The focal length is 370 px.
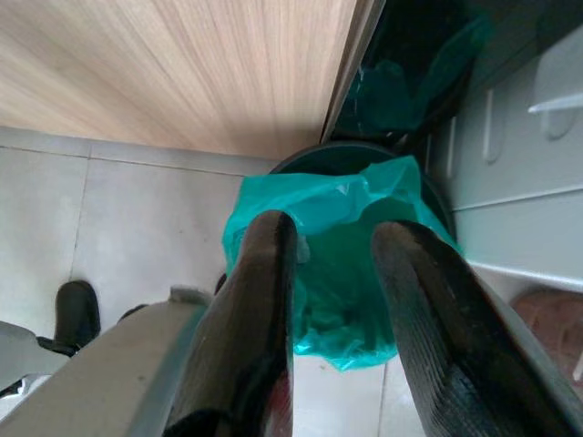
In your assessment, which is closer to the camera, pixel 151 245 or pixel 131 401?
pixel 131 401

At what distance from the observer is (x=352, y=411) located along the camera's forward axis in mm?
639

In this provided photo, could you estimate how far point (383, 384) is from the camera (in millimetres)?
637

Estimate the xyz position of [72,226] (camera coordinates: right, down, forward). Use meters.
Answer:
(-0.391, 0.026, 0.651)

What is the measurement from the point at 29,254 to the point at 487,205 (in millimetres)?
722

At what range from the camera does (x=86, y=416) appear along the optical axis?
159 mm

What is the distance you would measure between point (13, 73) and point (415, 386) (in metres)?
0.42

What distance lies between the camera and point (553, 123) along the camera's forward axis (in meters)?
0.23

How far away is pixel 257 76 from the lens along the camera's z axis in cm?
29.1

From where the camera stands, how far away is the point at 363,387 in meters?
0.64

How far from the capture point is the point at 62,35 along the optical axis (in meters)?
0.25

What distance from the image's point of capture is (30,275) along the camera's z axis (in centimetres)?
64.8

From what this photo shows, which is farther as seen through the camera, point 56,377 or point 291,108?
point 291,108

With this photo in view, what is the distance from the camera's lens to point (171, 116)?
0.42 m

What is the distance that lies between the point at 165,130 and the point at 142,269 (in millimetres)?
261

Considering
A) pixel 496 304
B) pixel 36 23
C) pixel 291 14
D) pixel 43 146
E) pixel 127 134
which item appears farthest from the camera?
pixel 43 146

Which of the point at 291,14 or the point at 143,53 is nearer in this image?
the point at 291,14

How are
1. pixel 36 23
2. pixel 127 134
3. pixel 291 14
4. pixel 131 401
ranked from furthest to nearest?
pixel 127 134
pixel 36 23
pixel 291 14
pixel 131 401

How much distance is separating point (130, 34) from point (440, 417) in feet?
0.88

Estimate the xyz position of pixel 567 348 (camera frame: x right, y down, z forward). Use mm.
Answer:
(381, 190, 508)

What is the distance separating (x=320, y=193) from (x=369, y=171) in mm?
56

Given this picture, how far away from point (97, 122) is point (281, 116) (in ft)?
0.92

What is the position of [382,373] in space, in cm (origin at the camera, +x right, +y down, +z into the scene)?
(15.5, 28.2, 63.7)
